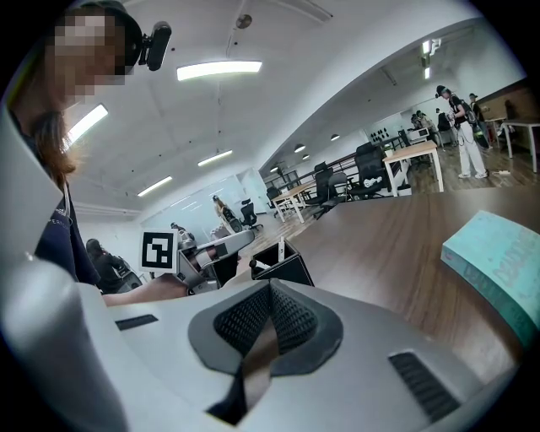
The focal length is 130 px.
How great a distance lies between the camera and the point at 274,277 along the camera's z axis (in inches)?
8.20

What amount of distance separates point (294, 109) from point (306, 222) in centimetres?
263.0

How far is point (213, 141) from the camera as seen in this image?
13.118 feet

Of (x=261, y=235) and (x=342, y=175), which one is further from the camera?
(x=261, y=235)

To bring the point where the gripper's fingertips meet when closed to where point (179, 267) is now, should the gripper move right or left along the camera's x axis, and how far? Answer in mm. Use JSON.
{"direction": "left", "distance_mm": 129}

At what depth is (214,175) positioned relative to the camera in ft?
15.125

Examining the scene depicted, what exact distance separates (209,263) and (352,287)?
274 mm

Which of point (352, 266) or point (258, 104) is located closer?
point (352, 266)

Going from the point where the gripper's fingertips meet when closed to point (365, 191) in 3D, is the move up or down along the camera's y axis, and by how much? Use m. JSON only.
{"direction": "up", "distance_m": 0.411}

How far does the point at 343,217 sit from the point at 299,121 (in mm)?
2900

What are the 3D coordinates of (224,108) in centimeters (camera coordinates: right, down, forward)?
(-128.3, -293.4, 272.4)

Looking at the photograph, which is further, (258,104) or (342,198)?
(258,104)

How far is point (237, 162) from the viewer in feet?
16.345

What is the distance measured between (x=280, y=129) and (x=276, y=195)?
224.2 centimetres

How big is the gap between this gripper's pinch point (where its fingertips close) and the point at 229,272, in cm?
16.1

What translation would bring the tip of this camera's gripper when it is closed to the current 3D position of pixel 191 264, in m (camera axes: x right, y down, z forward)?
(-0.119, 0.022, 0.070)

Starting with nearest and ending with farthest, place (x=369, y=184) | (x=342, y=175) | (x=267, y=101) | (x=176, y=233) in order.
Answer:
(x=176, y=233), (x=369, y=184), (x=342, y=175), (x=267, y=101)

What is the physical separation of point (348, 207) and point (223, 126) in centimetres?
453.3

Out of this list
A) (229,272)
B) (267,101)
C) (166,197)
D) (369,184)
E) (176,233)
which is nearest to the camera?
(176,233)

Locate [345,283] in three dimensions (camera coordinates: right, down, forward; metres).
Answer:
(0.159, 0.142, 0.236)

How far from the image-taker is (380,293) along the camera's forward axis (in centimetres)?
16.7

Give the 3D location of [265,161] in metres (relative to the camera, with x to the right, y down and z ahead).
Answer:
(-0.233, -2.062, 4.522)

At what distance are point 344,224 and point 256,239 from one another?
310.0 centimetres

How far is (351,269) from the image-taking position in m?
0.260

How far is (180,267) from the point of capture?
0.159 meters

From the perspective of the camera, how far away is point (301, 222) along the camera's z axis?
2.933 metres

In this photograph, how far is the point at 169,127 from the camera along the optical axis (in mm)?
2301
